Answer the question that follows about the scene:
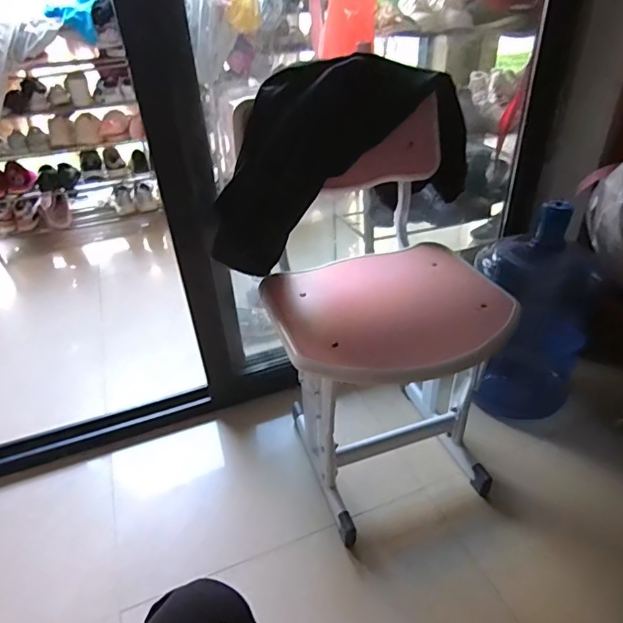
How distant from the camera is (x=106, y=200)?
2117 millimetres

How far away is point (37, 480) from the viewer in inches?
41.05

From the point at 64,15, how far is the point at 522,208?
169.5 centimetres

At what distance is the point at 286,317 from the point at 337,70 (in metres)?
0.424

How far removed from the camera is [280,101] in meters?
0.755

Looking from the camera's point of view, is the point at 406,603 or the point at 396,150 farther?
the point at 396,150

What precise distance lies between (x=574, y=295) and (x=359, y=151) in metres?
0.596

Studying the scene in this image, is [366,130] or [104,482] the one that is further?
[104,482]

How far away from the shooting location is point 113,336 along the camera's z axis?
231.2 centimetres

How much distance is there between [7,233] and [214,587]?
204.5cm

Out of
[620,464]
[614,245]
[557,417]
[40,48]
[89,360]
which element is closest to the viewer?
[614,245]

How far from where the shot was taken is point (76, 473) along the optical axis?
105.9 centimetres

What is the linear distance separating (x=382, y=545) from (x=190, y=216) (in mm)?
713

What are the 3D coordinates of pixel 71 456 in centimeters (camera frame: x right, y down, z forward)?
(-55.3, 33.4, 108.7)

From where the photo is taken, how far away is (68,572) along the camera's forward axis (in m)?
0.913

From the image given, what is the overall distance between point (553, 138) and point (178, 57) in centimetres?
86.5

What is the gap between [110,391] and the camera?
2.291m

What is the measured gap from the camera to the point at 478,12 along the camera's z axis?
1201 millimetres

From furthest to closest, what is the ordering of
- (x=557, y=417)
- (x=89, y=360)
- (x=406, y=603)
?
(x=89, y=360), (x=557, y=417), (x=406, y=603)

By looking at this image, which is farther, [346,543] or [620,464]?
[620,464]

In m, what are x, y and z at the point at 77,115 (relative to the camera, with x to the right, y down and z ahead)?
(-0.916, -0.768, 1.846)

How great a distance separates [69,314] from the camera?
216.2 cm

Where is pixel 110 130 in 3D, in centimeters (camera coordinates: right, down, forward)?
(-82.5, -74.2, 192.9)
